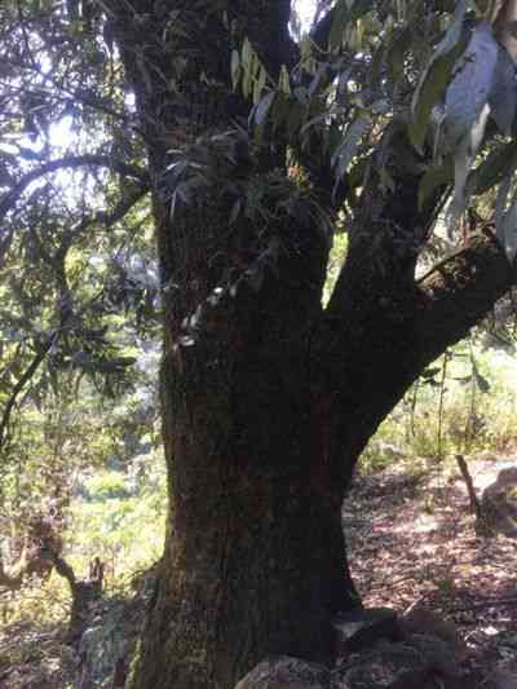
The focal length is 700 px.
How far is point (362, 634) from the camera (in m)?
2.62
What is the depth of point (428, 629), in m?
2.92
